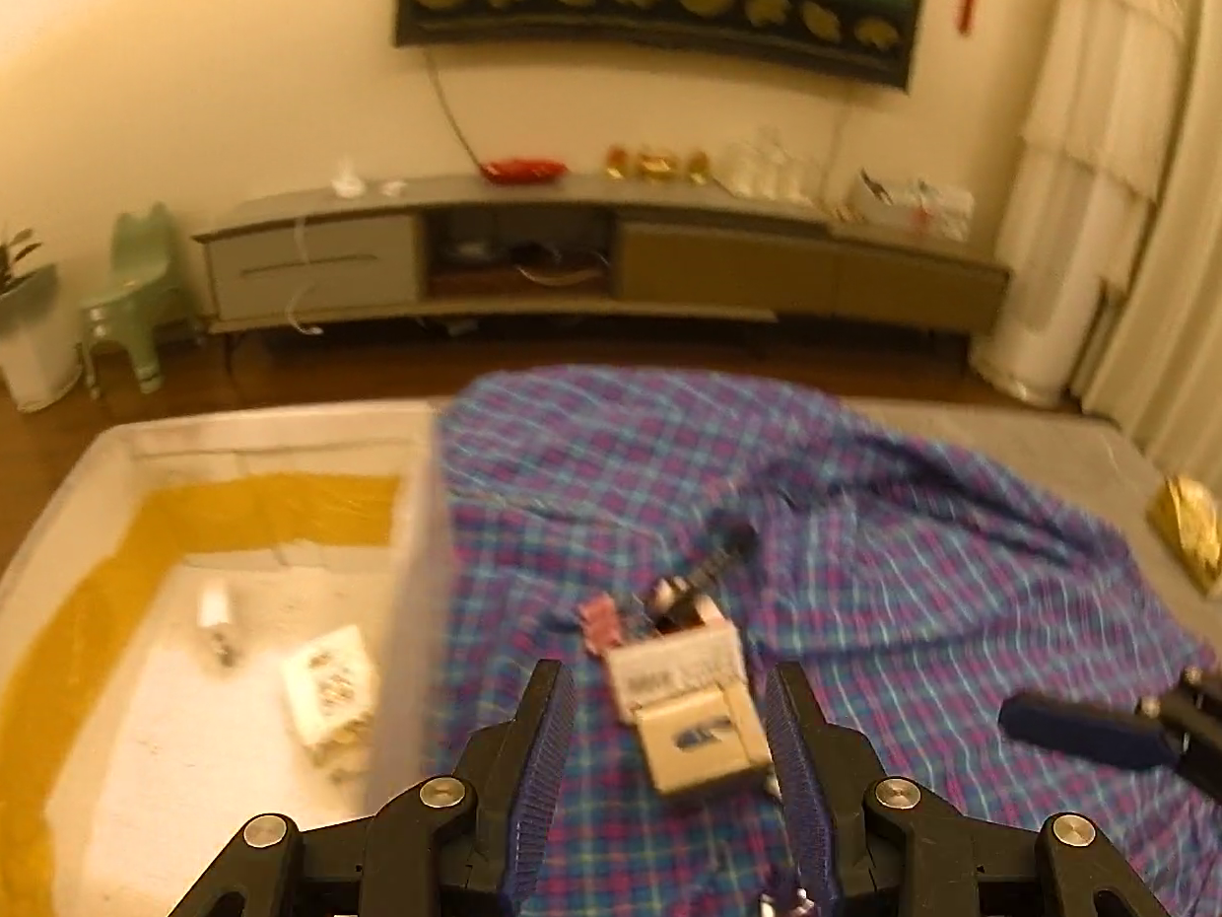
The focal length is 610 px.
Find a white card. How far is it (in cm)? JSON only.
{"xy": [677, 660], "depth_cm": 30.2}
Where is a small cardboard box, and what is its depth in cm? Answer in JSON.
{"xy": [696, 738], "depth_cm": 25.1}
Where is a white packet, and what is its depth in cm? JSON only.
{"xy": [333, 689], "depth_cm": 26.7}
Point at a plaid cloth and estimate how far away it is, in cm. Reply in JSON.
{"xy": [919, 577], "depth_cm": 40.9}
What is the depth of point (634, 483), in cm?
45.3
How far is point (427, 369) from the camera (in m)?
1.472
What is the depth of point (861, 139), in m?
1.528
